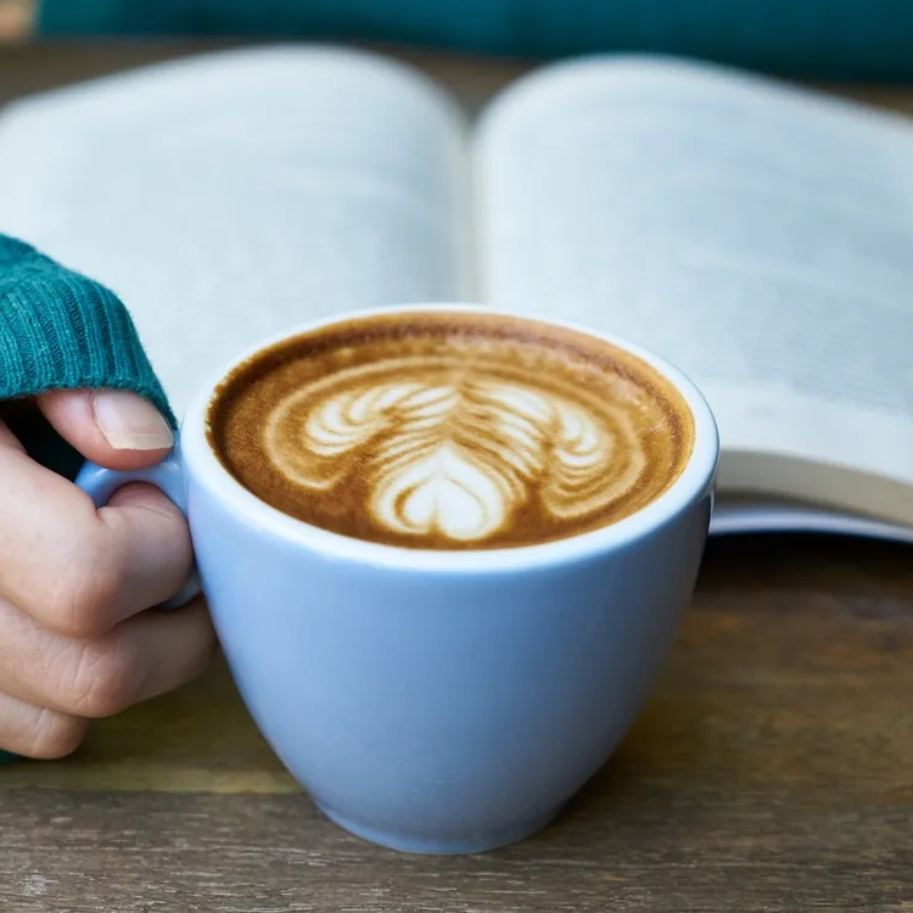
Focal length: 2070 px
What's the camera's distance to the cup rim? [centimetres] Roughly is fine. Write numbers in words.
Thirty-four centimetres.
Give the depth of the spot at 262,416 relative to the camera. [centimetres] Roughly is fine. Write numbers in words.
Thirty-nine centimetres.
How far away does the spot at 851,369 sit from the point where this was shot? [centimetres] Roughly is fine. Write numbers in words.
Fifty-one centimetres.
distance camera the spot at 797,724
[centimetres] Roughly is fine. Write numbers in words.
Forty-three centimetres.
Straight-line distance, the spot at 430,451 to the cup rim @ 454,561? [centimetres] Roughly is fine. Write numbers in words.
Five centimetres.
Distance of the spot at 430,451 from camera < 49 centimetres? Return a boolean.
True
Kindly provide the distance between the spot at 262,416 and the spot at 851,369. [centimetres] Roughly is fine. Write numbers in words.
Eighteen centimetres.
